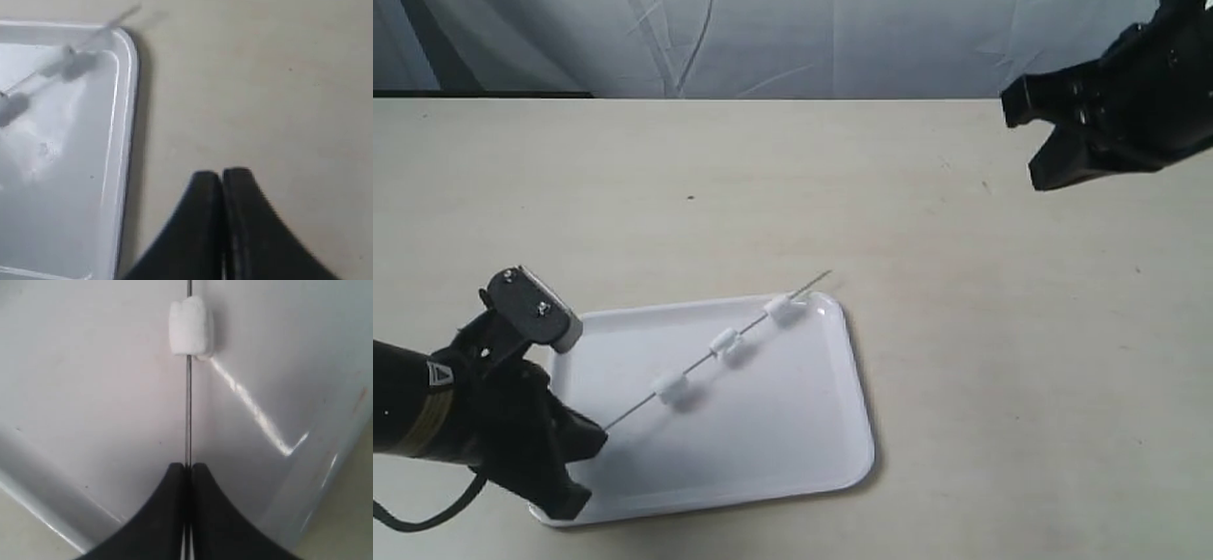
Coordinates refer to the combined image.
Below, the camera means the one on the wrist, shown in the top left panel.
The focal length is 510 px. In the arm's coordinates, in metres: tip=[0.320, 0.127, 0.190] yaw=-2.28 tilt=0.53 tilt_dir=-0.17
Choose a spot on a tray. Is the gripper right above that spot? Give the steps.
Tray: pixel (42, 237)
Spot straight below the gripper: (307, 155)
Offset right in the picture ≈ -0.182 m
Offset up in the picture ≈ -0.063 m
Picture right, in the arm's axes = (cos(yaw), sin(yaw)) = (cos(-2.28), sin(-2.28)) = (-0.651, -0.759)
Picture up, in the arm's axes = (-sin(yaw), cos(yaw)) = (0.759, -0.651)
Move = offset right × picture right + offset up × picture up = -0.182 × (-0.651, -0.759) + (-0.063) × (0.759, -0.651) = (0.071, 0.179) m
Target = tip + move = (0.320, 0.127) + (0.071, 0.179) = (0.391, 0.306) m
Length of the move = √(0.071² + 0.179²) = 0.193 m
Lined up (within 0.02 m)? 0.193 ≥ 0.02, so no
